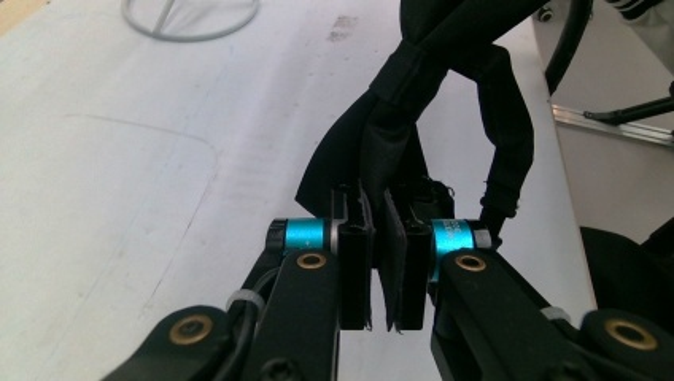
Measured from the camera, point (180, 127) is 27 centimeters away.
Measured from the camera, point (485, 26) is 8 centimeters away.
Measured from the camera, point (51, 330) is 19 centimeters away.
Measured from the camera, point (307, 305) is 6 centimeters away.
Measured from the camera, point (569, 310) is 21 centimeters away.
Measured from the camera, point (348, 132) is 9 centimeters away.
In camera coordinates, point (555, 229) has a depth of 25 centimeters.
